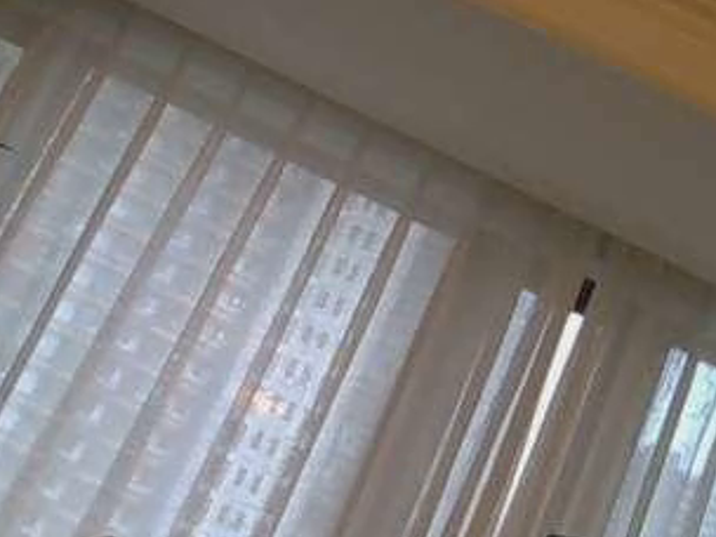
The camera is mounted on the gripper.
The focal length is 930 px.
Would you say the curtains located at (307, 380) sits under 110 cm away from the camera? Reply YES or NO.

NO

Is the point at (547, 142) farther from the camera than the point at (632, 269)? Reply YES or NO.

NO

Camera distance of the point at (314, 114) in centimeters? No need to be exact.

263 cm

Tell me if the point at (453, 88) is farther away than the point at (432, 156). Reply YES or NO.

NO

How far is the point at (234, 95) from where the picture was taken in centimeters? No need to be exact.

260 cm

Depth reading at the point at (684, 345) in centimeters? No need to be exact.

268 cm

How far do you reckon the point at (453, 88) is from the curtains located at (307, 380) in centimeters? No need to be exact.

84 cm

